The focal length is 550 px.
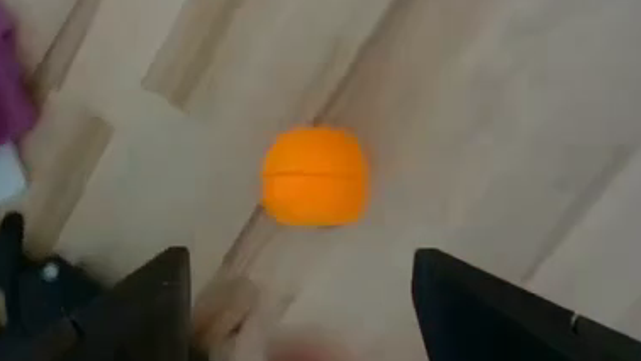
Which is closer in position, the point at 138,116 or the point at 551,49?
the point at 551,49

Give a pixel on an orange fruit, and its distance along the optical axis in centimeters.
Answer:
(312, 177), 25.2 centimeters

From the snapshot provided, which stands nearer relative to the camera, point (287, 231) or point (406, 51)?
point (406, 51)

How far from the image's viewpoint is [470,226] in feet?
0.978

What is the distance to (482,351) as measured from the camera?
84mm

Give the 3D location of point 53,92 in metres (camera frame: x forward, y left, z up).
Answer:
(0.307, 0.158, 0.052)

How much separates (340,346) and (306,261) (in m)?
0.053

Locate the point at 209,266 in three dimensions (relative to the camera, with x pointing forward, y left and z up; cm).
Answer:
(31.6, 6.6, -5.1)

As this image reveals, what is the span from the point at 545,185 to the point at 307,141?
0.125 meters

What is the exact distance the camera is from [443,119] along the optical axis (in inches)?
11.43

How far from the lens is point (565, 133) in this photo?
0.286m

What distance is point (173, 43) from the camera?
296 mm

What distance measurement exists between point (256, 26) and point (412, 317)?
0.180 metres

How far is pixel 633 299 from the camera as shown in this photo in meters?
0.297

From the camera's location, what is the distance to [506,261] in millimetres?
300

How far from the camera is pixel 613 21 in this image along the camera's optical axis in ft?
0.905

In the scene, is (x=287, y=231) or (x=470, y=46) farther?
(x=287, y=231)

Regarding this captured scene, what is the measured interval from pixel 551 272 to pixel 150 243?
22.1cm
